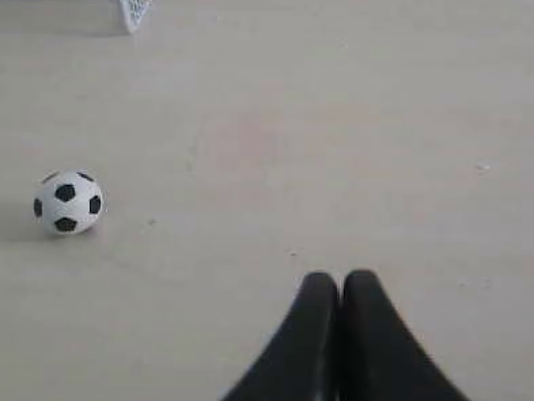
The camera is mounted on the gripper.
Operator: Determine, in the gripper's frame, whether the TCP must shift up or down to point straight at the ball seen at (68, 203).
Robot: For pointing at the ball seen at (68, 203), the required vertical shift in the gripper frame is down.
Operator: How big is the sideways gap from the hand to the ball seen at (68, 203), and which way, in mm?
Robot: The left/right gap between the gripper fingers and the ball seen at (68, 203) measures 148 millimetres to the left.
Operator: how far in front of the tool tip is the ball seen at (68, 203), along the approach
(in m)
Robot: The axial distance from the jaws to the ball seen at (68, 203) is 0.232 metres.
